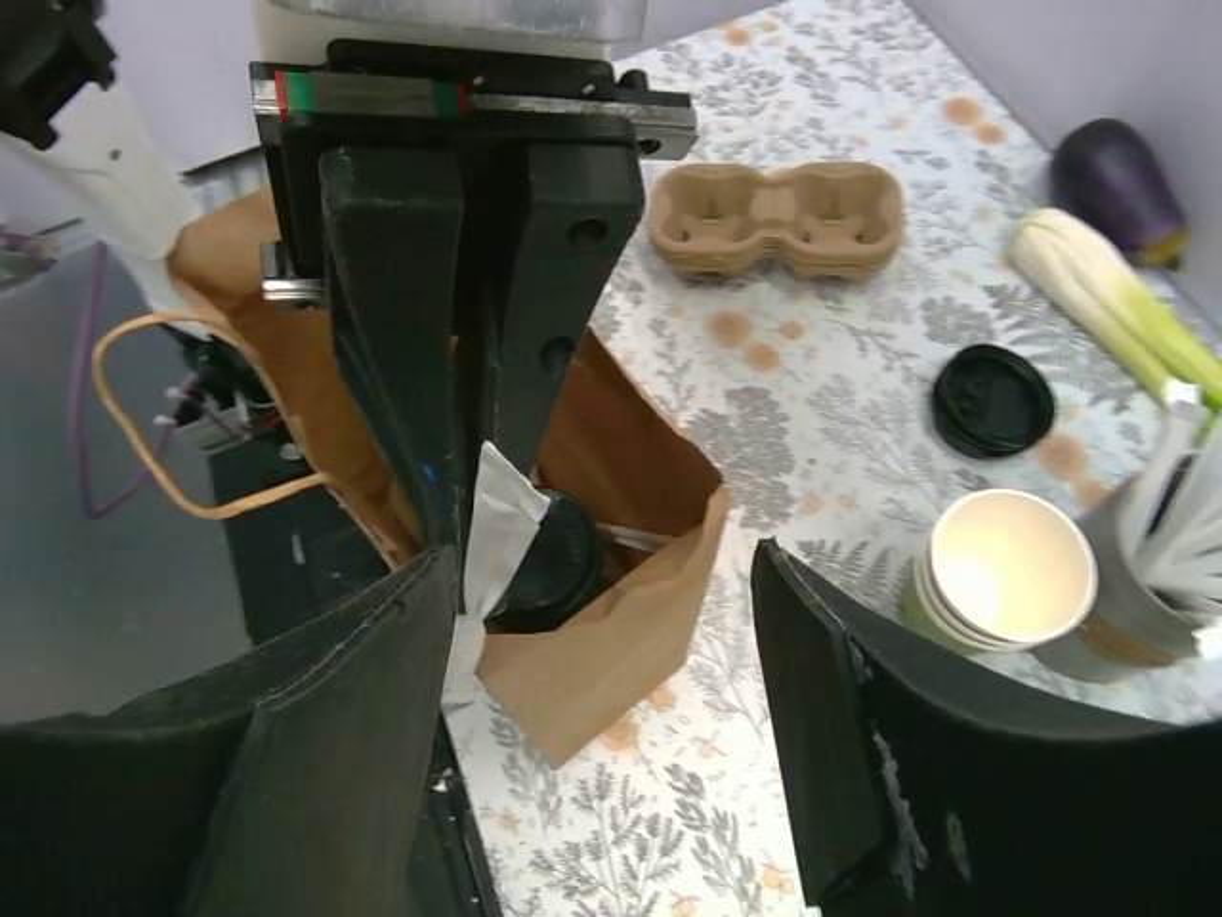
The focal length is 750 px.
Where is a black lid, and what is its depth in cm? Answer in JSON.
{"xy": [995, 409], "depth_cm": 58.7}
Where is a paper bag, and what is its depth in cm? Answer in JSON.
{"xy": [541, 688], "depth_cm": 33.3}
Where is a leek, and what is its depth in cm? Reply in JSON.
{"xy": [1058, 253], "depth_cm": 63.1}
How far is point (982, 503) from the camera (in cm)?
44.0
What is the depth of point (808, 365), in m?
0.65
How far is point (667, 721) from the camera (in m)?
0.54
